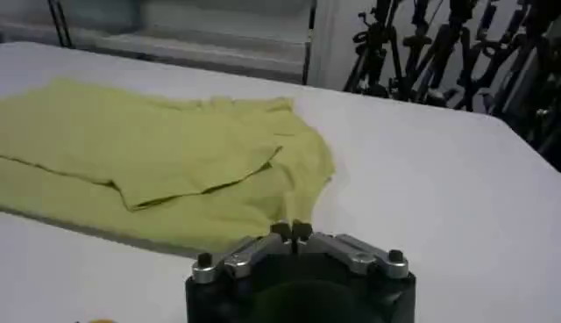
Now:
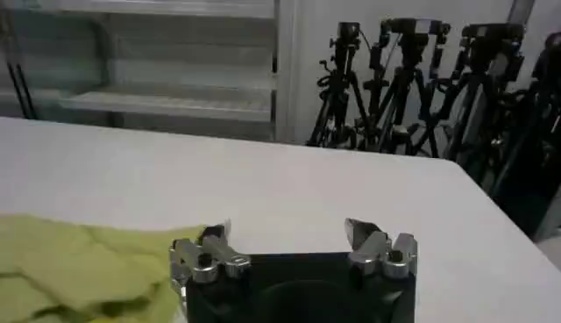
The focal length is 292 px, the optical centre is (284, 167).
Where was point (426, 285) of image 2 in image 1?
[460, 215]
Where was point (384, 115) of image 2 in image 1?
[421, 77]
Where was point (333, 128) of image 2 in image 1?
[366, 86]
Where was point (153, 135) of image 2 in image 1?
[189, 71]
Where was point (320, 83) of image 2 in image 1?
[356, 39]
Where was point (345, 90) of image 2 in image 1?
[383, 46]
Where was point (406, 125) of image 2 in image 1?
[442, 90]
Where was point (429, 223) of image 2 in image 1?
[467, 166]
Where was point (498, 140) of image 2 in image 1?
[544, 110]
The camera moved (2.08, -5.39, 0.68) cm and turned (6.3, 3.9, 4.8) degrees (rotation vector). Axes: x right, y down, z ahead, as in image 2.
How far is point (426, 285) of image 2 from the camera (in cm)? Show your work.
Match in image 1: (460, 215)
Lens distortion: small
Corrected for the turn = (460, 215) rotated by (-6.3, -3.9, -4.8) degrees = (442, 232)
Shift in y = 232 − 285 = -53 px
Pixels from centre = 232 − 167 = 65 px
Depth = (focal length × move down − pixels from centre × move ahead) / shift = (292 × (-5.39) − 65 × 0.68) / (-53) = (-1573.88 − 44.2) / (-53) = -1618.08 / (-53) = 30.5 cm
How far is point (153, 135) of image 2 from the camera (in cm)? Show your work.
Match in image 1: (189, 71)
Lens distortion: small
Corrected for the turn = (189, 71) rotated by (-6.3, -3.9, -4.8) degrees = (163, 112)
Shift in y = 112 − 135 = -23 px
Pixels from centre = 112 − 167 = -55 px
Depth = (focal length × move down − pixels from centre × move ahead) / shift = (292 × (-5.39) − (-55) × 0.68) / (-23) = (-1573.88 − (-37.4)) / (-23) = -1536.48 / (-23) = 66.8 cm
